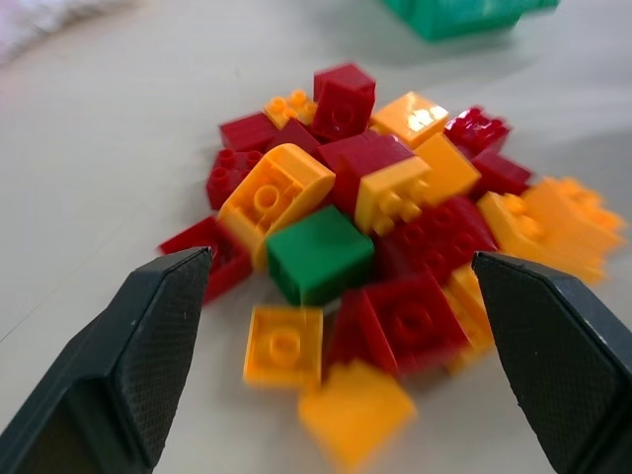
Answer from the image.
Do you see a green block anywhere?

yes

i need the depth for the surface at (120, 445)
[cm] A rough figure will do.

It's roughly 6cm from the lens.

